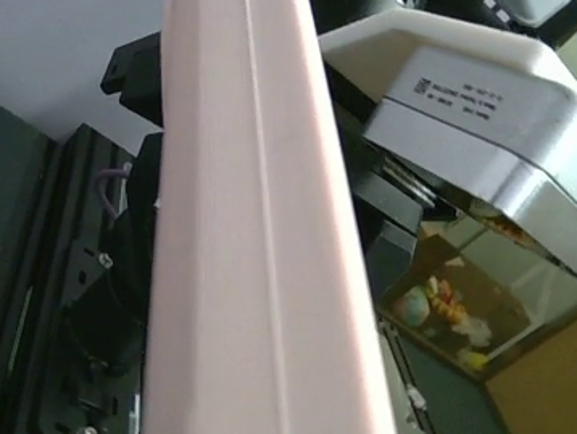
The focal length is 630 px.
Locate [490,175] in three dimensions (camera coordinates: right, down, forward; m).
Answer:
(0.033, -0.007, 0.108)

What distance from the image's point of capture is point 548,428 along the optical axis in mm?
3331

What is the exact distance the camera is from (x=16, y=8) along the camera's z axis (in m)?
0.618

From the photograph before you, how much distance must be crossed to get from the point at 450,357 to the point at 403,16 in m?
3.679

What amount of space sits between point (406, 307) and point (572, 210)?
3.296 m

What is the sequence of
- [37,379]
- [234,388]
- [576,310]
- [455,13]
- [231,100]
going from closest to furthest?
1. [234,388]
2. [231,100]
3. [37,379]
4. [455,13]
5. [576,310]

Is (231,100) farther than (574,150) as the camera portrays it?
No

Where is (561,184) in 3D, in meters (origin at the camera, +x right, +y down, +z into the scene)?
(0.046, -0.005, 0.111)

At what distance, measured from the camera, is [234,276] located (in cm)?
7.0

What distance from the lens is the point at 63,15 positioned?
2.071 feet

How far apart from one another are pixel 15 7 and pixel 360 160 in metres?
0.567

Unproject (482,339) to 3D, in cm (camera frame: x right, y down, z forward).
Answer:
(107.0, 67.9, 362.2)

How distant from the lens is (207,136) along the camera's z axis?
8.3 centimetres

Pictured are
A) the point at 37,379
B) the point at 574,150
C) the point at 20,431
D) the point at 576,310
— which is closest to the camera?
the point at 574,150

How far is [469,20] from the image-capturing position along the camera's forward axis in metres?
0.458

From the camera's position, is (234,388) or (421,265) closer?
(234,388)

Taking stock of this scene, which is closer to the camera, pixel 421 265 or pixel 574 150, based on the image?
pixel 574 150

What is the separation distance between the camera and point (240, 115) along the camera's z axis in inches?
3.35

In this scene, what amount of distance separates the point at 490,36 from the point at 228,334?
3.11 inches

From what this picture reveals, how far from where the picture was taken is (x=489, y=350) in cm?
367.0

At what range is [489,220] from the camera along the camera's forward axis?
4.80 inches

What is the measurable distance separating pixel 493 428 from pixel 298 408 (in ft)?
11.875

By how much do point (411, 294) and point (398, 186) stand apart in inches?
125.87
